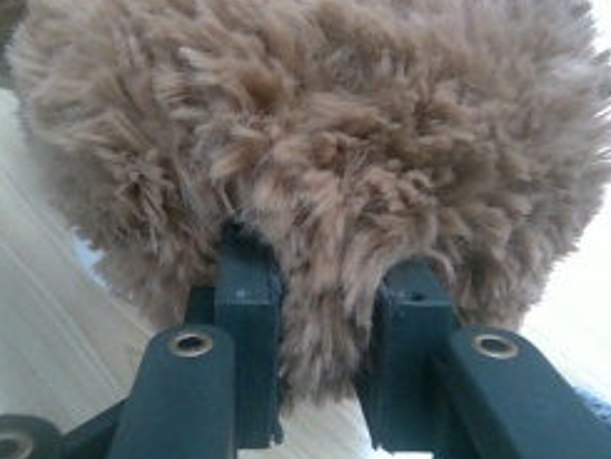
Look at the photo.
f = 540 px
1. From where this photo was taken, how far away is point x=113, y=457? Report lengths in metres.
0.049 metres.
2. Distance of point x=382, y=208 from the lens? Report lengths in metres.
0.084 metres.
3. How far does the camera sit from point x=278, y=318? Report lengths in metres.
0.078 metres.
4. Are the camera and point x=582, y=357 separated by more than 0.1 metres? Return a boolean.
True
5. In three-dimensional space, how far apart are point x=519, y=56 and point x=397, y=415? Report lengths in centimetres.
5.8 centimetres.
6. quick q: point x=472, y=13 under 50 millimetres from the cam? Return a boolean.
False
